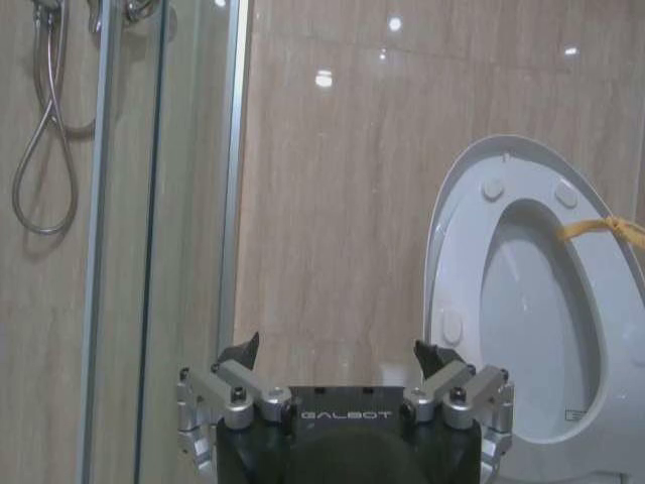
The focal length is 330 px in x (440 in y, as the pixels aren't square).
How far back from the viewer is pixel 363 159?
863 millimetres

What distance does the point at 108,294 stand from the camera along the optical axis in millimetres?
389

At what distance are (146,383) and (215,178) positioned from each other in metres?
0.416

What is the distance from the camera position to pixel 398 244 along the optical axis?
0.864 metres

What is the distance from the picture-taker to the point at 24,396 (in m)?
0.778

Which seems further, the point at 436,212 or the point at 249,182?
the point at 249,182

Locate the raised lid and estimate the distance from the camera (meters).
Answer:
(533, 314), 0.587 meters

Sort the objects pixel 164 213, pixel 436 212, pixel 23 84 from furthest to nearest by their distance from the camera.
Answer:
1. pixel 23 84
2. pixel 436 212
3. pixel 164 213

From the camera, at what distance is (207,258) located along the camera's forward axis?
72.6cm

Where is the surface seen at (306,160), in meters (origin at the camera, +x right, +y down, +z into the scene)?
(-0.040, -0.165, 0.854)

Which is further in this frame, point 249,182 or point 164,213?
point 249,182

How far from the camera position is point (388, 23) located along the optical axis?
864 millimetres

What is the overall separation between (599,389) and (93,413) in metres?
0.710

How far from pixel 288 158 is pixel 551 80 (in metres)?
0.711

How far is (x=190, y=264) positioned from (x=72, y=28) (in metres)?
0.559

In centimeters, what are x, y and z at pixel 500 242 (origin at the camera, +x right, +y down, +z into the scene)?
(33.0, -0.4, 60.0)

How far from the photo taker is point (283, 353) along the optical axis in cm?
83.2

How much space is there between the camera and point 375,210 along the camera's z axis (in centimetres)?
86.3
